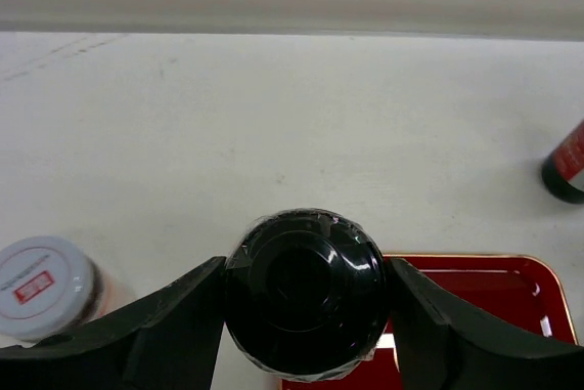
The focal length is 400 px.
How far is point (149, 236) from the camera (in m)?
0.353
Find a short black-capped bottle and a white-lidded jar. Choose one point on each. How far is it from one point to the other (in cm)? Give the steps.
Short black-capped bottle: at (305, 294), depth ≈ 12.5 cm
White-lidded jar: at (45, 285), depth ≈ 23.3 cm
Gap in the image plane ≈ 15.8 cm
Depth gap = 23.3 − 12.5 = 10.8 cm
Distance = √(gap in the image plane² + depth gap²) = √(15.8² + 10.8²) = 19.1 cm
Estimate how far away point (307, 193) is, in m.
0.385
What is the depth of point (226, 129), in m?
0.412
